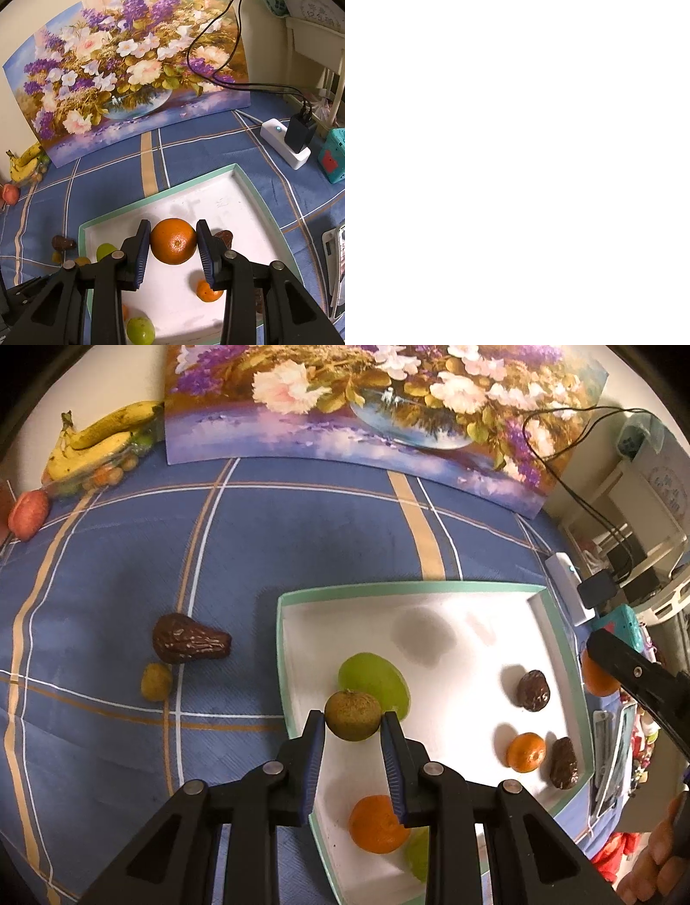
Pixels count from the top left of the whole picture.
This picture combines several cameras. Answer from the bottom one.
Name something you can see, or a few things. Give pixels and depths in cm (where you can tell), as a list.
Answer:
- white tray (435, 591): 19.9 cm
- pale green fruit (380, 678): 14.5 cm
- painting (366, 400)
- reddish fruit (29, 512)
- blue checked cloth (302, 538): 20.5 cm
- dark pear-shaped fruit (189, 639): 13.7 cm

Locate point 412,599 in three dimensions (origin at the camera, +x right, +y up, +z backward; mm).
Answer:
(49, 37, -200)

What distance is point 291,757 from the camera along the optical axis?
0.270ft

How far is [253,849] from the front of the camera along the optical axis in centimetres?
4.4

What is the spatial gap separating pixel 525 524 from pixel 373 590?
35.9 centimetres

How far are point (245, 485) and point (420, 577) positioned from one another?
0.20 metres

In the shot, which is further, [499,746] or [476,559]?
[476,559]

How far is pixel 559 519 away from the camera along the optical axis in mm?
421

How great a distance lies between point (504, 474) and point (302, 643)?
37.7 centimetres

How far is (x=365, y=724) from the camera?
11.0cm

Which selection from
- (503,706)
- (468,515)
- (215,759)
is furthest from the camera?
(468,515)

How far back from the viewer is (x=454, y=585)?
19.8 cm

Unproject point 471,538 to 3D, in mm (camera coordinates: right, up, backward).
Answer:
(142, 126, -263)

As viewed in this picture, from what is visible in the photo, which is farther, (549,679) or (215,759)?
(549,679)

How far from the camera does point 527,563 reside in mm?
289

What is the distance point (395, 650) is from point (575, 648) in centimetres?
27.4

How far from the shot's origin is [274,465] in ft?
0.78

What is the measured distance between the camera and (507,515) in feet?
1.07
